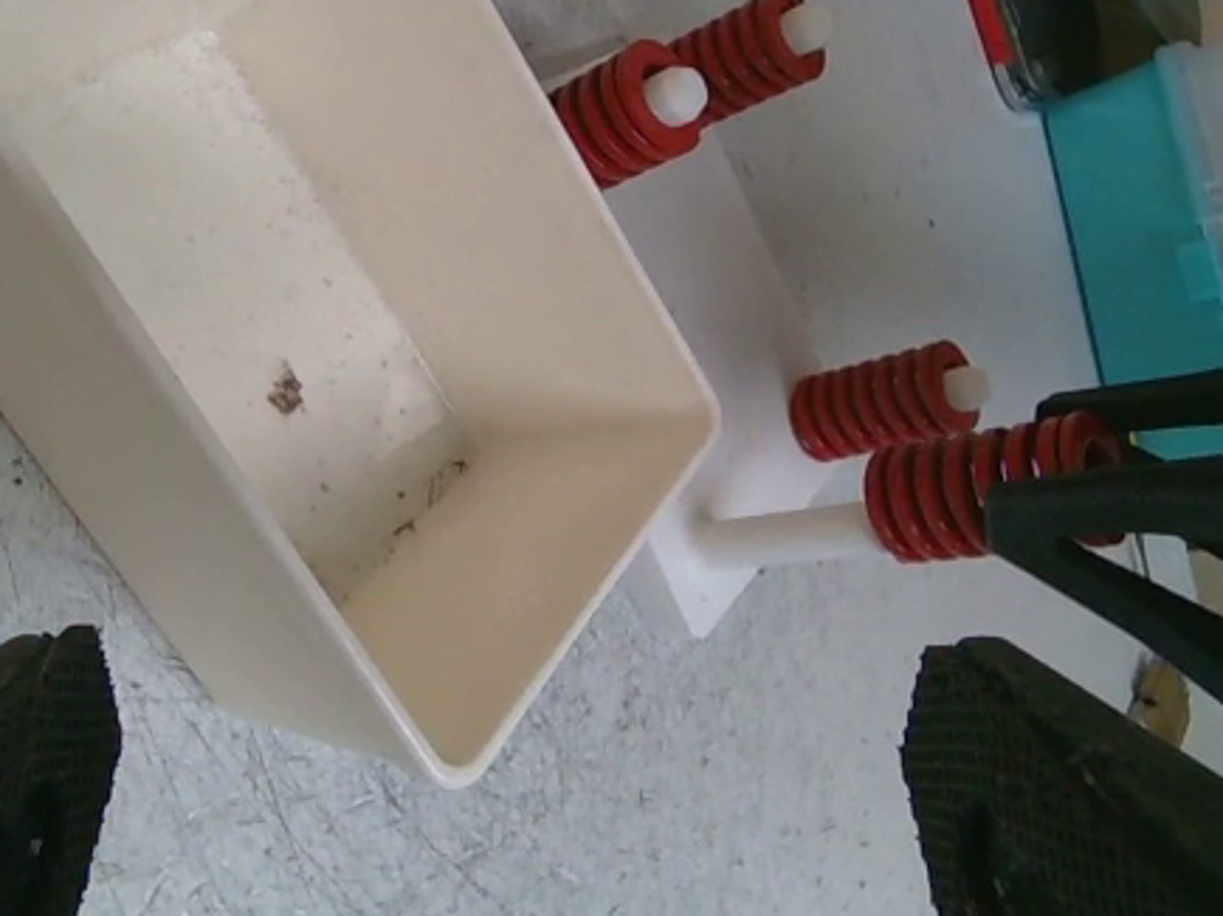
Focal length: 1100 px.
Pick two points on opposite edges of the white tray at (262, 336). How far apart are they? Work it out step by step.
Physical size ≈ 12.1 cm
Opposite edges: (41, 463), (580, 155)
Apparent size = √((580 − 41)² + (463 − 155)²) = 621 px
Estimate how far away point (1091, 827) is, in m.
0.07
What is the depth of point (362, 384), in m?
0.27
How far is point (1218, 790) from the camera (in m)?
0.06
